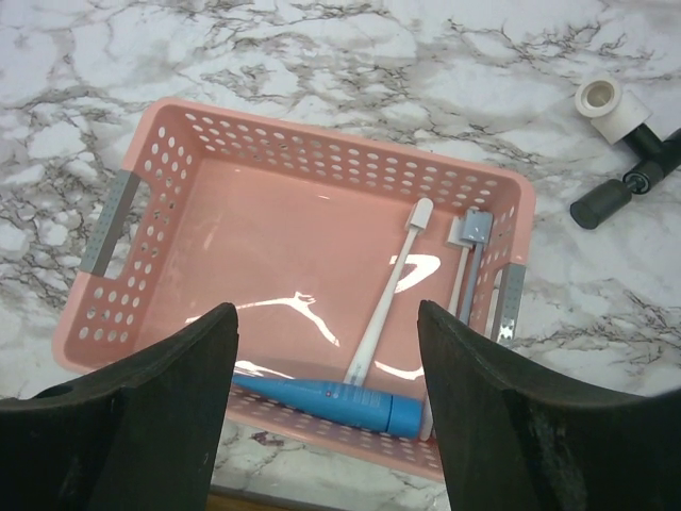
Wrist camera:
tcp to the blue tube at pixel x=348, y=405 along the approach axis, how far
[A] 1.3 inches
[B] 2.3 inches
A
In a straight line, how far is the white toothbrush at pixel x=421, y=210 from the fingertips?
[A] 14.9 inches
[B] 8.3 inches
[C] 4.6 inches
B
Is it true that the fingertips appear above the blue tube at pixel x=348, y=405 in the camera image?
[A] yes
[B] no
A
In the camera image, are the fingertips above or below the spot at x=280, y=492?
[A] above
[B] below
A
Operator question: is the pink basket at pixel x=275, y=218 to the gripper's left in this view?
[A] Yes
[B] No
A
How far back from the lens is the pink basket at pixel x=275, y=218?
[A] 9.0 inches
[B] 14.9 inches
B
